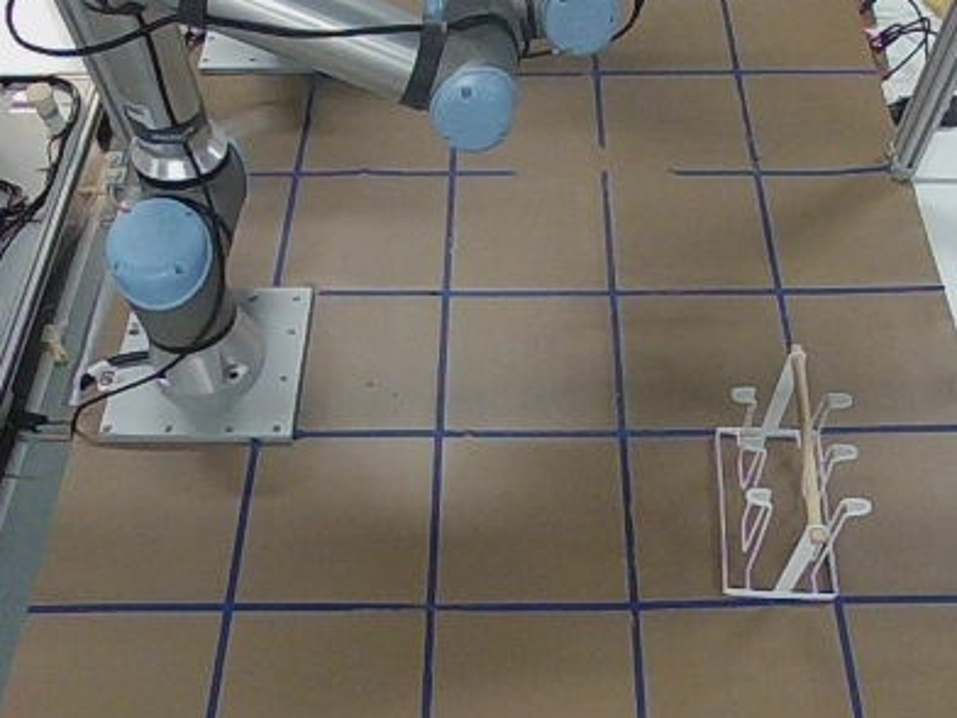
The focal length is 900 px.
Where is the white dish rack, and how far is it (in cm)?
(784, 523), 110.7 cm
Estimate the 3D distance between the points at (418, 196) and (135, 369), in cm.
49.7
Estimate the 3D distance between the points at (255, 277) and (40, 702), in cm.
64.0
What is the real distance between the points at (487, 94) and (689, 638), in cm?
62.0
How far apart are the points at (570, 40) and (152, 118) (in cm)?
47.6
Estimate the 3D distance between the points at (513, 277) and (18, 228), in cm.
161.9
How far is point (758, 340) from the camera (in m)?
1.251
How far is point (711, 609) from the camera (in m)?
1.058
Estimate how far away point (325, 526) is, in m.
1.117
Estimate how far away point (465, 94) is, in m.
0.802
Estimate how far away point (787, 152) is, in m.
1.439
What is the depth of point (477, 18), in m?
0.840
